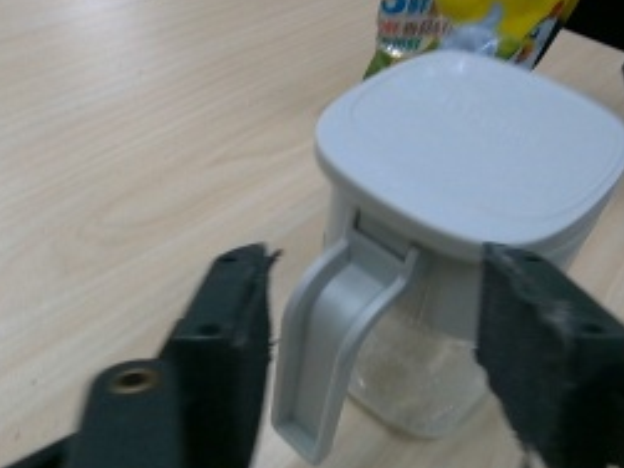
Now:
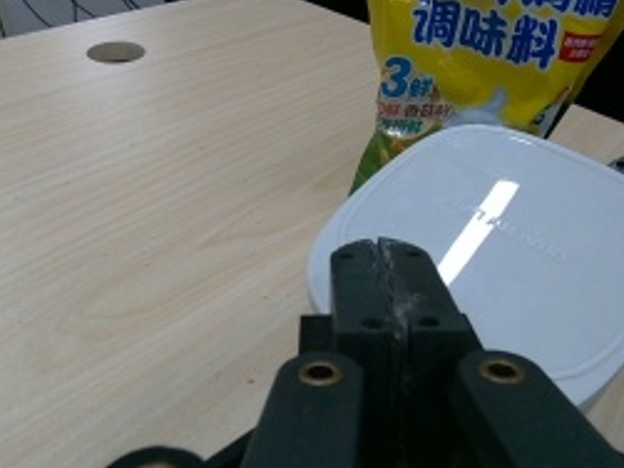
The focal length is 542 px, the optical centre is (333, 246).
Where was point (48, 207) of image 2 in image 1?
[62, 130]
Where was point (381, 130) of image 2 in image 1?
[381, 49]
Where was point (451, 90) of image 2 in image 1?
[449, 6]
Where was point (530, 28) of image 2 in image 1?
out of view
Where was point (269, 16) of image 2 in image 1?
out of view
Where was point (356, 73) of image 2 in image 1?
[358, 5]
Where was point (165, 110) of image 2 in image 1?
[169, 41]
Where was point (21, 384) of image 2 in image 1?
[48, 283]
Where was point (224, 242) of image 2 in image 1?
[232, 161]
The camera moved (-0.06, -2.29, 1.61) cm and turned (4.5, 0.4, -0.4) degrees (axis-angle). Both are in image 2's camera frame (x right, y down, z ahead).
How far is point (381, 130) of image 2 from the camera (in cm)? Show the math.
In image 1: (381, 49)
Lens distortion: small
Without the rotation = (381, 49) rotated by (-4.5, -0.4, 0.4) degrees = (377, 96)
Shift in y = 96 − 130 = -34 px
Pixels from centre = 96 − 246 = -150 px
Depth = (focal length × move down − pixels from centre × move ahead) ÷ shift = (542 × (-2.29) − (-150) × 1.61) ÷ (-34) = (-1241.18 − (-241.5)) ÷ (-34) = -999.68 ÷ (-34) = 29.4 cm
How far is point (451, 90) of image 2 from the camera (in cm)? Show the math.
In image 1: (449, 6)
Lens distortion: small
Without the rotation = (449, 6) rotated by (-4.5, -0.4, 0.4) degrees = (443, 56)
Shift in y = 56 − 90 = -34 px
Pixels from centre = 56 − 246 = -190 px
Depth = (focal length × move down − pixels from centre × move ahead) ÷ shift = (542 × (-2.29) − (-190) × 1.61) ÷ (-34) = (-1241.18 − (-305.9)) ÷ (-34) = -935.28 ÷ (-34) = 27.5 cm
